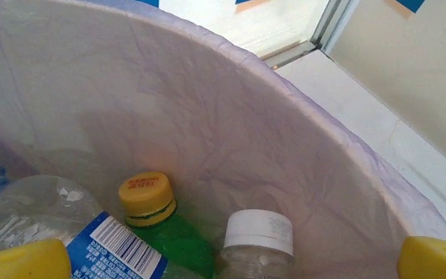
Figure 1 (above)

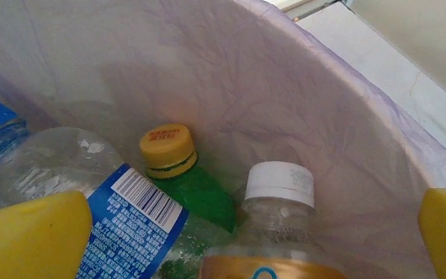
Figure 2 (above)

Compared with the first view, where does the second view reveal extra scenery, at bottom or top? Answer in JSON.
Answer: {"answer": "bottom"}
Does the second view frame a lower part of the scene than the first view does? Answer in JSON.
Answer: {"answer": "yes"}
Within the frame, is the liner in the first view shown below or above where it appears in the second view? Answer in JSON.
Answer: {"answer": "below"}
